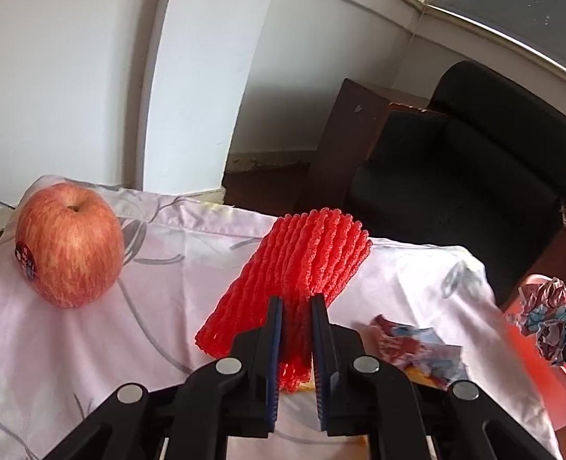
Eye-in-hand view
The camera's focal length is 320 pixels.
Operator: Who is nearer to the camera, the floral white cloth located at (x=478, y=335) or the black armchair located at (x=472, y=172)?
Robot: The floral white cloth
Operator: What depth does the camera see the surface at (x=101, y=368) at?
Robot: About 16.6 centimeters
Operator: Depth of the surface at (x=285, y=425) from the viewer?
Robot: About 17.7 centimeters
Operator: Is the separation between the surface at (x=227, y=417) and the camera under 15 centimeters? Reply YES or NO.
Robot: YES
